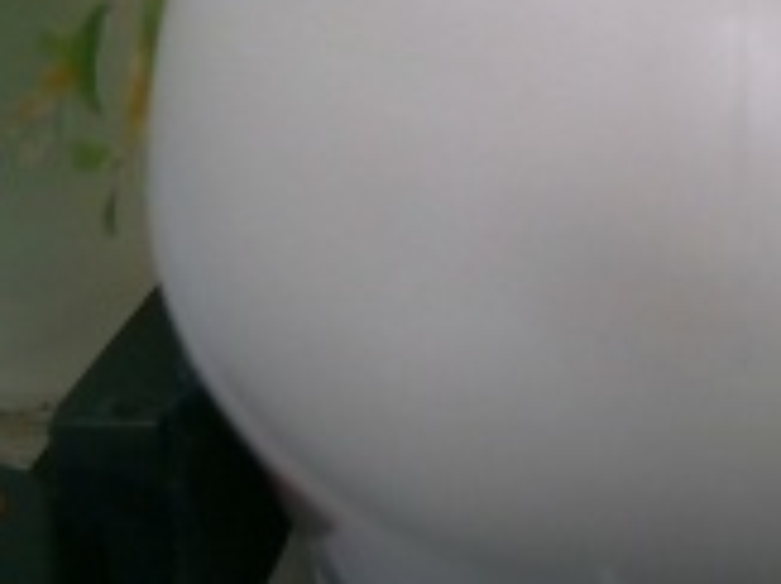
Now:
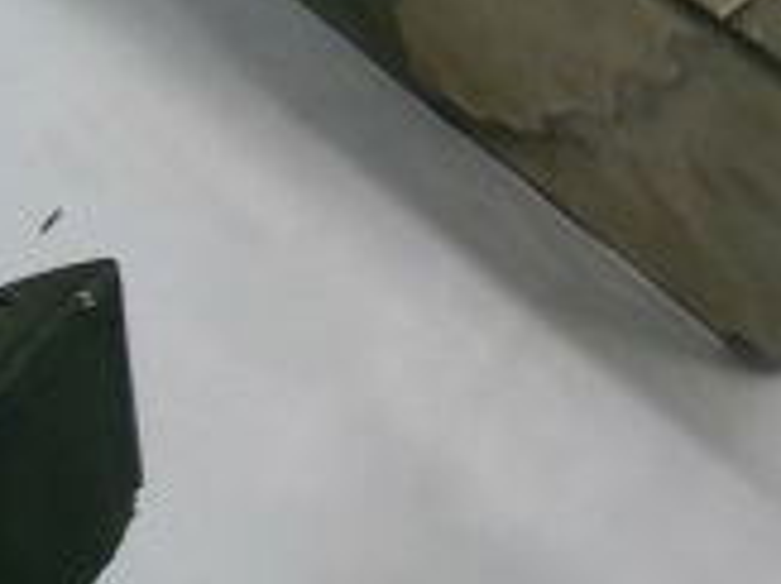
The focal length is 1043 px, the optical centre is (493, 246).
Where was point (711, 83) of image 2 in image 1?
out of view
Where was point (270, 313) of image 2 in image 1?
out of view
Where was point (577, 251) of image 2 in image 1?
out of view
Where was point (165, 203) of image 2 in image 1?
out of view
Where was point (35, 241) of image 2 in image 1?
out of view
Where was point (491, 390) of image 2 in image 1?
out of view
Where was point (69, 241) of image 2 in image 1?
out of view
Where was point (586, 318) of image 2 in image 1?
out of view
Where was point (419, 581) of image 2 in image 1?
out of view
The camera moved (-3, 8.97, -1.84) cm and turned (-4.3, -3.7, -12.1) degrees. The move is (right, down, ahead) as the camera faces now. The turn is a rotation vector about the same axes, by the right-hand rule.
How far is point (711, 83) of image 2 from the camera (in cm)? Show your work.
Same point in image 1: out of view, so can't triangulate
Estimated depth ≈ 14.8 cm
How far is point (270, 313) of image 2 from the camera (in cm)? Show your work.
Same point in image 1: out of view, so can't triangulate
Estimated depth ≈ 20.2 cm
